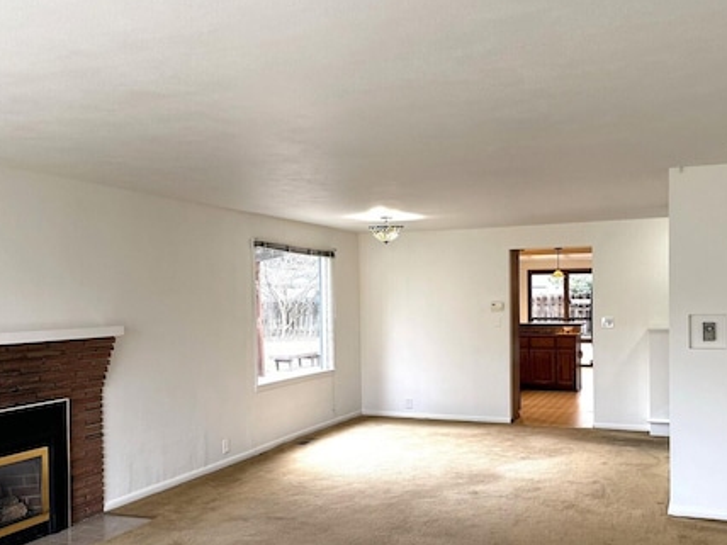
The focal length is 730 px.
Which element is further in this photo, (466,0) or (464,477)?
(464,477)

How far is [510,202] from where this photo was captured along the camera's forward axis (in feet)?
20.7

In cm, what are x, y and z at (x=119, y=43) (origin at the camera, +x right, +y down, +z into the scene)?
(-78, -73, 238)

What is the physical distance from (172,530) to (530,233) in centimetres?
521

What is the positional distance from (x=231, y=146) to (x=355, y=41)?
1.70m

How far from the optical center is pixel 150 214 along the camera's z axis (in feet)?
18.5

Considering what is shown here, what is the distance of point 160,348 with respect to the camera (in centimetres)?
568

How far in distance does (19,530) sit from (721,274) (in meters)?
4.66

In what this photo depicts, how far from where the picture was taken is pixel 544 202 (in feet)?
20.8

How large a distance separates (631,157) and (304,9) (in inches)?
112

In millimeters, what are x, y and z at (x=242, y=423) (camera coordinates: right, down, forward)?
(-1116, 1393, 6673)

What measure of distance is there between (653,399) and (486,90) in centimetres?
555

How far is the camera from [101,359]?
499 cm

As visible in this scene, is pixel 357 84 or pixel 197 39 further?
pixel 357 84

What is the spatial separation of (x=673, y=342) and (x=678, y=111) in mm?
1915

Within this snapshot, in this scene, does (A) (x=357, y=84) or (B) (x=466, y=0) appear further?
(A) (x=357, y=84)

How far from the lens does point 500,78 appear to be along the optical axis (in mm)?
2787

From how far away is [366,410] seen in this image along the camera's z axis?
9082mm

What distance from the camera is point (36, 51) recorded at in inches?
96.8

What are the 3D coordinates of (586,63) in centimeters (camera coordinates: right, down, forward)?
(79, -74, 262)

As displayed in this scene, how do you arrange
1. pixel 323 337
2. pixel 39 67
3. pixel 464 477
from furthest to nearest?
pixel 323 337
pixel 464 477
pixel 39 67

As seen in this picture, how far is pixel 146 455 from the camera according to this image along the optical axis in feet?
18.0

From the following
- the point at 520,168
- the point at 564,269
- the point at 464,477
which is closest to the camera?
the point at 520,168
